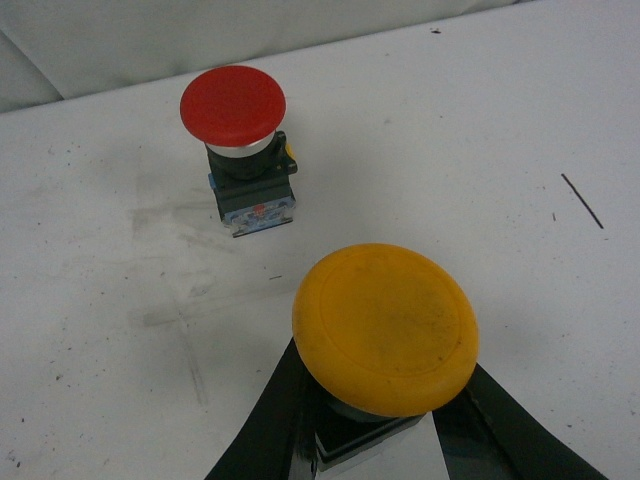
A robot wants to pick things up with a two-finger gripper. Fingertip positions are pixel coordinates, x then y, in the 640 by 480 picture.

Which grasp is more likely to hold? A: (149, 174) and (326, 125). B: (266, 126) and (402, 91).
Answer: A

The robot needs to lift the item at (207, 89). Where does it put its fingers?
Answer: [[159, 175], [320, 130]]

